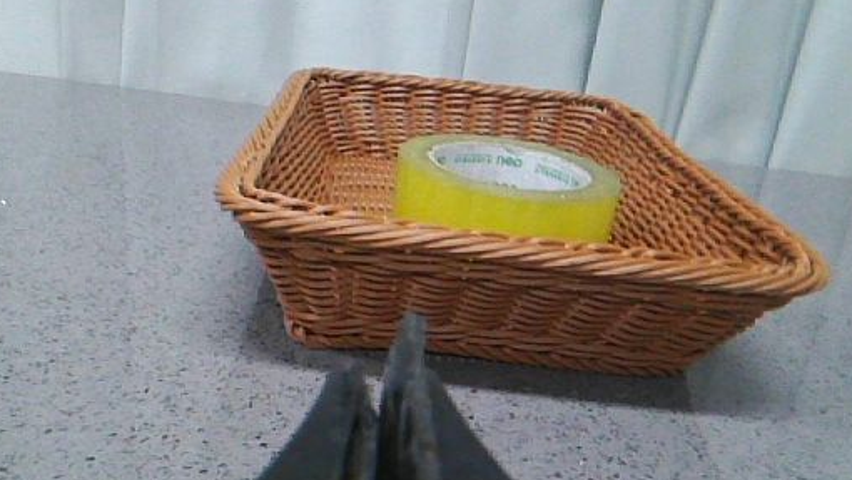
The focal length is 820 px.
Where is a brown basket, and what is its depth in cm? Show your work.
Pixel: (523, 303)
Opposite edges: (217, 198), (816, 251)
Apparent size = √((816 − 217)² + (251 − 198)²) = 601 px
Actual size ≈ 23.8 cm
Distance = focal length × actual size / apparent size = 820 × 23.8 / 601 = 32.5 cm
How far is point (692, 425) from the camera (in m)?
0.32
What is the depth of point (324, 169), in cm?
53.7
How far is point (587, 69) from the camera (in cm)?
76.3
